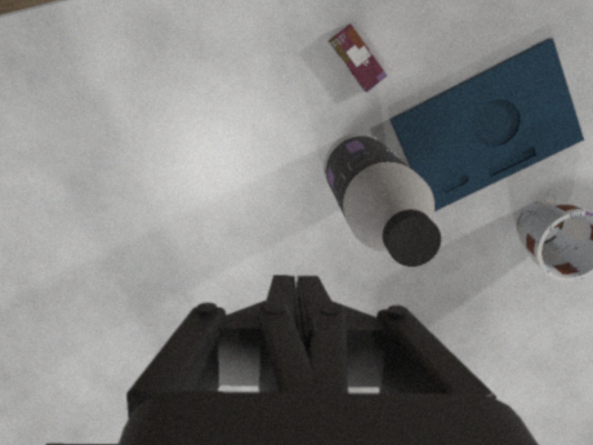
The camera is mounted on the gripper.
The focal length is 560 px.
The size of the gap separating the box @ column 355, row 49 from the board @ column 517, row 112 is 3.1 cm.
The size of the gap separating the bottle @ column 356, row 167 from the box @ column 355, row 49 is 3.4 cm.
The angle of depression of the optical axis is 70°.
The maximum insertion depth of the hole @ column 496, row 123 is 0.4 cm.
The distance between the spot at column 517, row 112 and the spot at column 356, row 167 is 17.5 cm.
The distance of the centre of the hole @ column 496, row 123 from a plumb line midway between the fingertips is 19.1 cm.
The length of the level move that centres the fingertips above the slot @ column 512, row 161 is 21.2 cm.
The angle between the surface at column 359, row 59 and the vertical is 90°.
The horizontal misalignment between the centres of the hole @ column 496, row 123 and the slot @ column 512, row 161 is 3.7 cm.
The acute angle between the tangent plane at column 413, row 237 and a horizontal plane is 0°.
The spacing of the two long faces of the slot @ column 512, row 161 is 0.9 cm.
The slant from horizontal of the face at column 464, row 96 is 0°.
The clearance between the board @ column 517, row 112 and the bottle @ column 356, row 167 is 1.2 cm.
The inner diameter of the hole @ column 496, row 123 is 3.9 cm.
